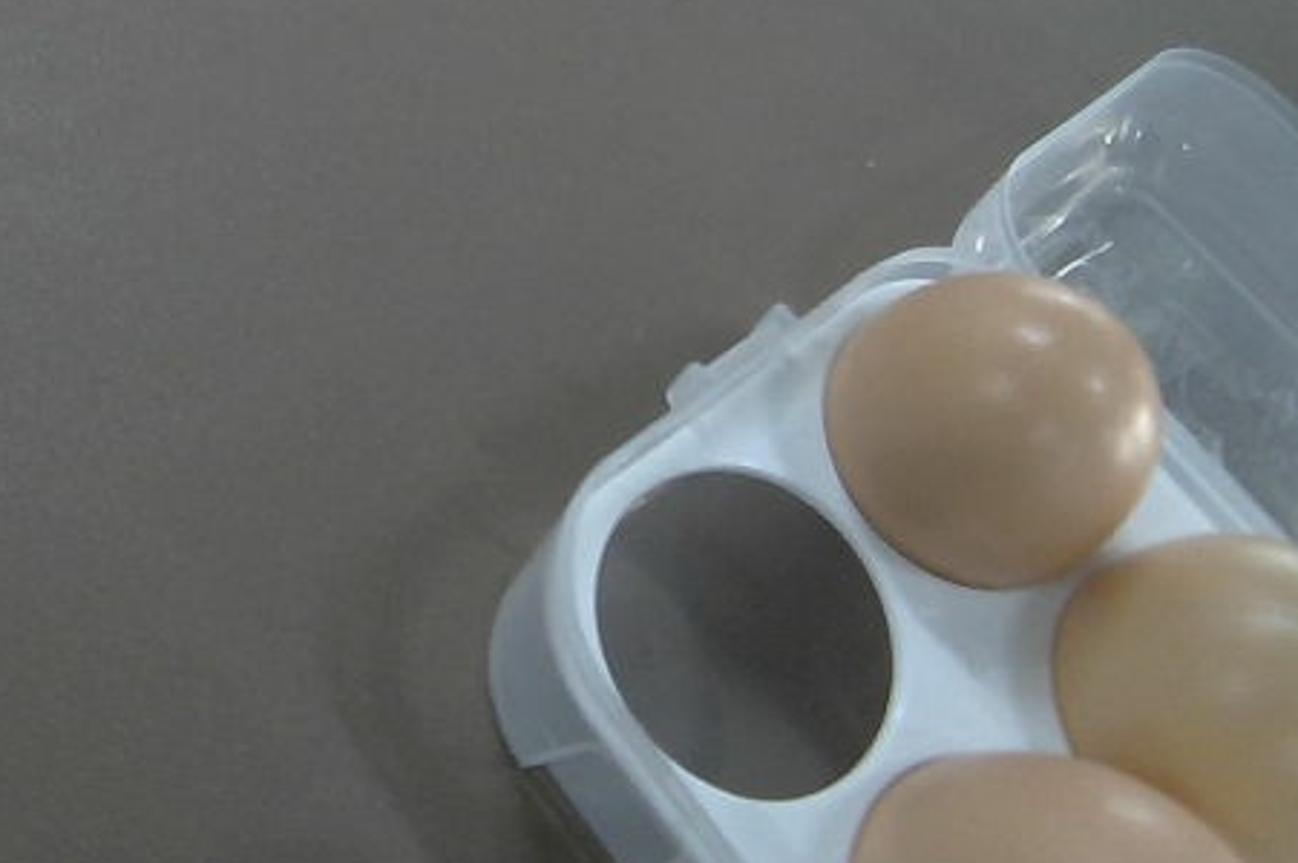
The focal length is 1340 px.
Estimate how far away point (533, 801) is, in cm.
18.1
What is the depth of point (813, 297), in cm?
24.1
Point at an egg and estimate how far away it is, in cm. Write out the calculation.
Location: (994, 409)
Endpoints: (881, 532), (1105, 308)
Span in the image = √((1105 - 881)² + (532 - 308)²) = 317 px
Physical span ≈ 4.1 cm
Distance from the camera = focal length × physical span / span in the image = 1340 × 4.1 / 317 = 17.3 cm
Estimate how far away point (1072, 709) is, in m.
0.173
